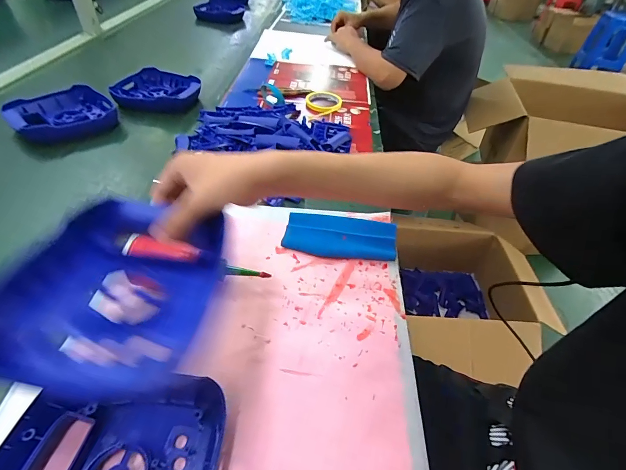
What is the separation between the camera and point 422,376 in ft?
1.752

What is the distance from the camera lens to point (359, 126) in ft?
2.635

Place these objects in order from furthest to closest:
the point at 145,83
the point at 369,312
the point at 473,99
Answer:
the point at 473,99 → the point at 145,83 → the point at 369,312

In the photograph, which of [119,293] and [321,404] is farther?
[321,404]

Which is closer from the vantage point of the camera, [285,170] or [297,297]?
[285,170]

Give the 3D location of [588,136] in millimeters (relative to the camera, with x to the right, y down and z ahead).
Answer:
(921, -329, 1067)

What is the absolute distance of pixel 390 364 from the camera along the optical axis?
15.52 inches

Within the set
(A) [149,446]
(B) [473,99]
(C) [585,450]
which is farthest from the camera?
(B) [473,99]

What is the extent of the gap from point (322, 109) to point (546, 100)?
111.1cm

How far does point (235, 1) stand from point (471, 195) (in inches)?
66.83

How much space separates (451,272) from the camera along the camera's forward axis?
136.7 centimetres

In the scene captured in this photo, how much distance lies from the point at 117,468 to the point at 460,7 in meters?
1.130

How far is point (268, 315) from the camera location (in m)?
0.437

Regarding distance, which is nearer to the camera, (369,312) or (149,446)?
(149,446)

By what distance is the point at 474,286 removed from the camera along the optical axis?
133.1 cm

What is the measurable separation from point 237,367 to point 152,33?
1.416 meters

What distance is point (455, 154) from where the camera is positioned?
6.495 ft

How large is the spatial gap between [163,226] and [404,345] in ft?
0.989

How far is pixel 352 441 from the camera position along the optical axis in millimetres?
343

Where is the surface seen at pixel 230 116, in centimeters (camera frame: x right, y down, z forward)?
(-18.5, -26.9, 77.4)

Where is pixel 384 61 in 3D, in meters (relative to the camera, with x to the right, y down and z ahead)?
(0.203, -0.490, 0.930)

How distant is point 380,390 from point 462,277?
1.116 m

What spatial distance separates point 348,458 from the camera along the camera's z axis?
333 millimetres
